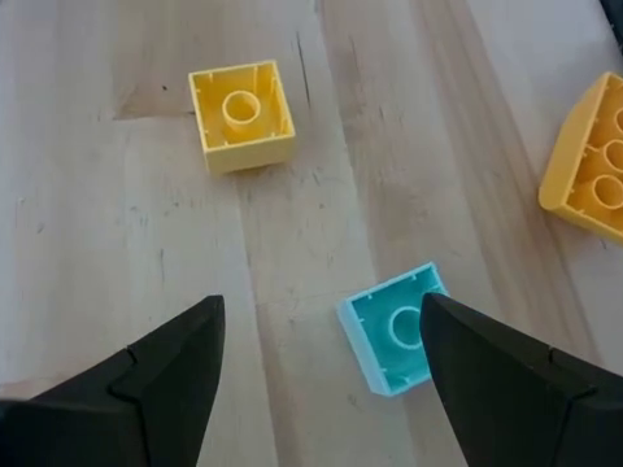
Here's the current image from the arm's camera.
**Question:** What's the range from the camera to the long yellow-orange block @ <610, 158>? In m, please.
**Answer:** 0.164

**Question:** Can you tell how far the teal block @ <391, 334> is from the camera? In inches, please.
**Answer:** 5.2

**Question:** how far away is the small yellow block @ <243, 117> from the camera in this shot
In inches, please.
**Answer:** 5.9

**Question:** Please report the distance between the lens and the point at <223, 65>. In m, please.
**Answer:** 0.174

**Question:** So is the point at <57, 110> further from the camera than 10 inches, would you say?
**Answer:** No

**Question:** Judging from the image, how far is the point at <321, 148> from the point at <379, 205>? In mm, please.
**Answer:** 33

